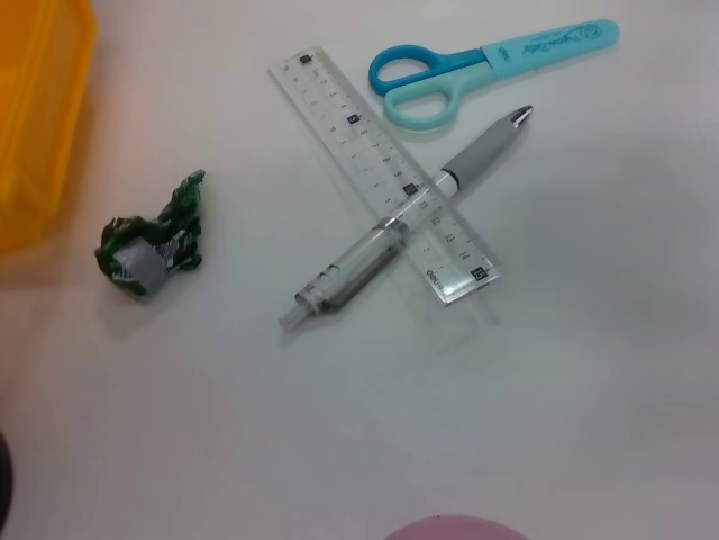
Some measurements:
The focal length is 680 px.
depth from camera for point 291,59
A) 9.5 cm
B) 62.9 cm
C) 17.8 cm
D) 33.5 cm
D
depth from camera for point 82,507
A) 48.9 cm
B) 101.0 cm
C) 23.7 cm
C
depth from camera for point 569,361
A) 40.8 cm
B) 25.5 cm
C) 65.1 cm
B
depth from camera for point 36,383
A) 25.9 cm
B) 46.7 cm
A
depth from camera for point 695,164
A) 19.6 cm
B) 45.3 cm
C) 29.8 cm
C
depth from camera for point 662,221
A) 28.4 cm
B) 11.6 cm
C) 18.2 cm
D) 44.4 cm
A
